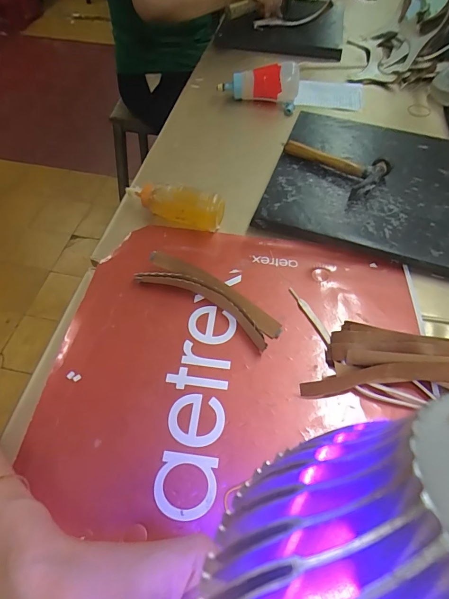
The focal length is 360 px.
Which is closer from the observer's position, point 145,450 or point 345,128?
point 145,450

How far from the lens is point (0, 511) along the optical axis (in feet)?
0.69

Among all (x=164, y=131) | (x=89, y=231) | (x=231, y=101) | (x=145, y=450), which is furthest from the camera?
(x=89, y=231)

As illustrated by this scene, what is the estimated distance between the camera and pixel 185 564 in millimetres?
184

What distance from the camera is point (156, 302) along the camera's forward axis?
434 mm

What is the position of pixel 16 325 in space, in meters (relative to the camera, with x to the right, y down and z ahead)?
(-0.712, 0.089, 1.224)

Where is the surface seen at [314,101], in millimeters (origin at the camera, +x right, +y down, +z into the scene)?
(184, -403, 727)

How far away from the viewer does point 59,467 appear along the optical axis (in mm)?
323

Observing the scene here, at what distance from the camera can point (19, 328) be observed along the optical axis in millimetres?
1226

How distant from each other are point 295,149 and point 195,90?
12.29 inches

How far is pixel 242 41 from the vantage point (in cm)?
88.2

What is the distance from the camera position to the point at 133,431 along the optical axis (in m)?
0.35

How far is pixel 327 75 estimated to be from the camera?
31.47 inches

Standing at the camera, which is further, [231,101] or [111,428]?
[231,101]

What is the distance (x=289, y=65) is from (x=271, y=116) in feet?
0.31

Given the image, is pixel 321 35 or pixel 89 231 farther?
pixel 89 231

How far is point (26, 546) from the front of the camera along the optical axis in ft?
0.61

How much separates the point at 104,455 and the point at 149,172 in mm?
506

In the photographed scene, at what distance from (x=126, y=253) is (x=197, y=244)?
97mm

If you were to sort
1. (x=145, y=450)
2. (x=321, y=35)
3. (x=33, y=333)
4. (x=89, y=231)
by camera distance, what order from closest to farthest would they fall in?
(x=145, y=450) → (x=321, y=35) → (x=33, y=333) → (x=89, y=231)

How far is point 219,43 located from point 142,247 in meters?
0.66

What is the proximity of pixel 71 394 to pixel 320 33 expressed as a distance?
105.7 cm

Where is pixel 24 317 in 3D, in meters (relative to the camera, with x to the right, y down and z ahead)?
(-0.698, 0.064, 1.245)
